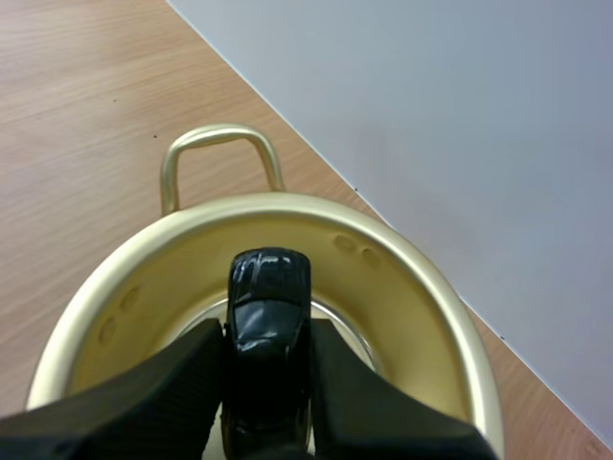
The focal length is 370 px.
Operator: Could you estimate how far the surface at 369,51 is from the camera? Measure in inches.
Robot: About 9.9 in.
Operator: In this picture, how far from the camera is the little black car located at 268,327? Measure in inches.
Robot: Around 4.1 in.
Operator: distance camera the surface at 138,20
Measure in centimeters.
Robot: 32.8 cm from the camera.
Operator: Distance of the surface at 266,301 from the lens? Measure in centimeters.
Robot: 10.9 cm.
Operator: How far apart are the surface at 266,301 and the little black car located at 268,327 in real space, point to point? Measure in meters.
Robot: Somewhere around 0.008 m.
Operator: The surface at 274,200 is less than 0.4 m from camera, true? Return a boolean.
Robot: True
